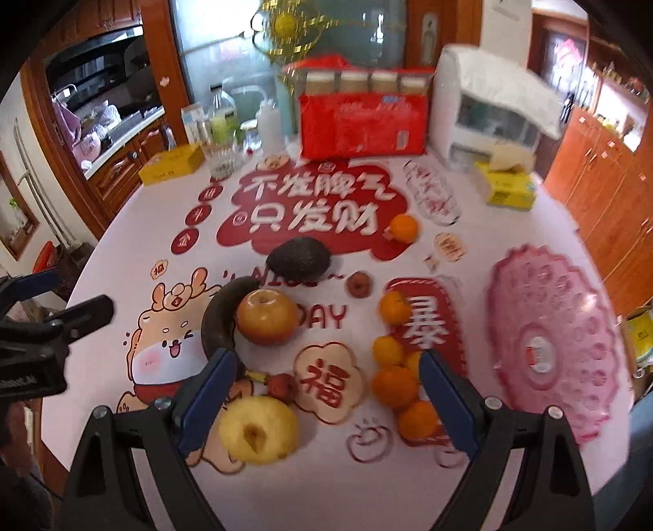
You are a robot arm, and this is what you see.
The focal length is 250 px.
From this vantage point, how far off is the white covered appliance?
34.0 cm, roughly.
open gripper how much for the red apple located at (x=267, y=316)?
It measures about 6.2 cm.
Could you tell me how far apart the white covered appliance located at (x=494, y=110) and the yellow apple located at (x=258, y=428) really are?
roughly 65.0 cm
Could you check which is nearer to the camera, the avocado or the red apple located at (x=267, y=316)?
The red apple is closer.
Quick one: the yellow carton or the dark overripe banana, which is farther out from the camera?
That would be the yellow carton.
